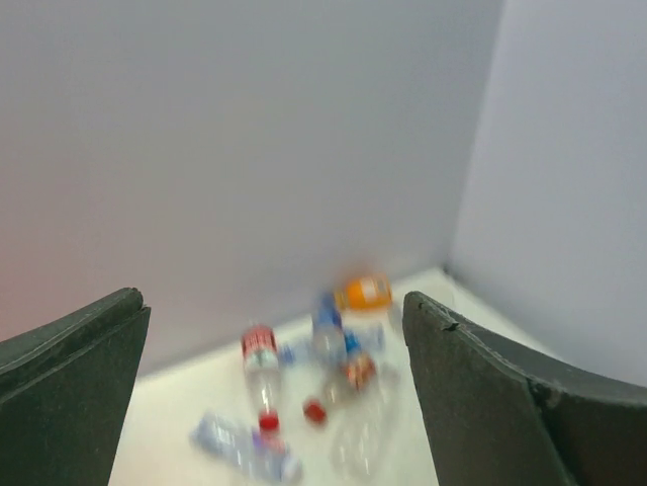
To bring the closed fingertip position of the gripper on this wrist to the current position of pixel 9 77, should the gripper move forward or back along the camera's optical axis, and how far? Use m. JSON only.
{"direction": "forward", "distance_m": 0.319}

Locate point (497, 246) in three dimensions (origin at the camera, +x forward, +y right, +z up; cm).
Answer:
(96.4, 36.9, -0.8)

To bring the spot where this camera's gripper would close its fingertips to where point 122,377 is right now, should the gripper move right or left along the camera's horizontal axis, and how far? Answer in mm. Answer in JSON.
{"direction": "left", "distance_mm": 41}

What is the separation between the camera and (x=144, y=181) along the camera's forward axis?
0.615 meters

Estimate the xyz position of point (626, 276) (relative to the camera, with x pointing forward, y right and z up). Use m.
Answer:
(0.754, 0.495, -0.056)

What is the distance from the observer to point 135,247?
2.159 feet

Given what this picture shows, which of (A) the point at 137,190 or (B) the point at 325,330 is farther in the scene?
(B) the point at 325,330

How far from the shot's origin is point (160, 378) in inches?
30.38

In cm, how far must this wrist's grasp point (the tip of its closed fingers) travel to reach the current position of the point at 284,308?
75.1

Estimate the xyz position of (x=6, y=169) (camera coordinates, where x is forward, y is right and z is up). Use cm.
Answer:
(51.2, -39.6, 9.2)

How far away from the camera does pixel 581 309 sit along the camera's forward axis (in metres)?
0.835

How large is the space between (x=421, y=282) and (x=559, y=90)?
47.2 centimetres

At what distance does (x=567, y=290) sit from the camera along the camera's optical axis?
0.848 metres

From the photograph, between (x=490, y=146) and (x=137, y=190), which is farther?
(x=490, y=146)

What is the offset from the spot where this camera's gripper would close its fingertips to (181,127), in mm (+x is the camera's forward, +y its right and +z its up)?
(455, -183, 182)

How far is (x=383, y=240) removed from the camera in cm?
94.2

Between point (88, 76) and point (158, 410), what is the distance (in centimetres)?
52.8

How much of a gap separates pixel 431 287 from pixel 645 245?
0.414 m

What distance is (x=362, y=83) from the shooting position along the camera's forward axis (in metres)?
0.725

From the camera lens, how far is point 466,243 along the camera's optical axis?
1042mm

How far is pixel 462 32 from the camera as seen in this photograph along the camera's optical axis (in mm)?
784

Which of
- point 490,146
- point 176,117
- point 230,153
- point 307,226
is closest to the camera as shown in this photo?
point 176,117

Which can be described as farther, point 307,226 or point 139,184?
point 307,226

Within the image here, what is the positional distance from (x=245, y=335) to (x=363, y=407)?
24.6 cm

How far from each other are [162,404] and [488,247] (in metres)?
0.737

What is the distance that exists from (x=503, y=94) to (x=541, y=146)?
4.89 inches

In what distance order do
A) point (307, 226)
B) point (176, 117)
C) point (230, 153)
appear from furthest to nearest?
point (307, 226) → point (230, 153) → point (176, 117)
